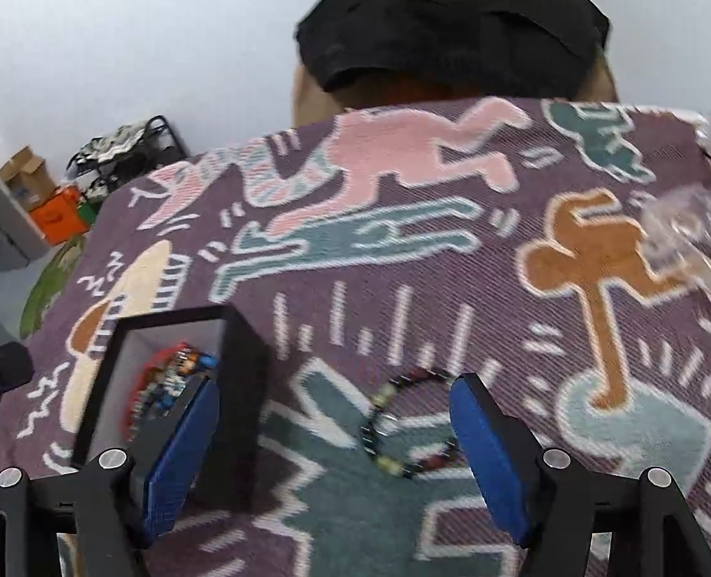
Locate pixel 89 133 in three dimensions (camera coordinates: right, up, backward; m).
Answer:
(-1.431, 0.839, -1.630)

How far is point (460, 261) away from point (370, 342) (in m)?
0.089

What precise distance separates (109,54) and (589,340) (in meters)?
2.022

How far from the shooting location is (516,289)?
0.251 meters

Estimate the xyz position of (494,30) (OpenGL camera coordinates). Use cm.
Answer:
(20.0, 35.6, -43.0)

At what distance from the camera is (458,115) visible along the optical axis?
1.165ft

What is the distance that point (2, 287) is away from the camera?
2028 millimetres

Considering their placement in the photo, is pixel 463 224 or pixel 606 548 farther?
pixel 463 224

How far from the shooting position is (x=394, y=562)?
6.44 inches

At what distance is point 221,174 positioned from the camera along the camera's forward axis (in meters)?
0.431

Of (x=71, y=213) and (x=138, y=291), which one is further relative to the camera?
(x=71, y=213)

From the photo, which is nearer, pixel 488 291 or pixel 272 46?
pixel 488 291

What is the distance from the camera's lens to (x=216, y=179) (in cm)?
43.2

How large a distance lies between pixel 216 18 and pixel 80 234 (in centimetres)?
165.6

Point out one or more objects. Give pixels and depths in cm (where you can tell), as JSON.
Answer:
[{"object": "black garment", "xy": [454, 28], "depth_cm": 46.3}, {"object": "dark beaded bracelet", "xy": [407, 426]}]

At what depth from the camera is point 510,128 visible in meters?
0.343

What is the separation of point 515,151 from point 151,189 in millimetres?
440

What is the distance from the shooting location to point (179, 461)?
79 mm
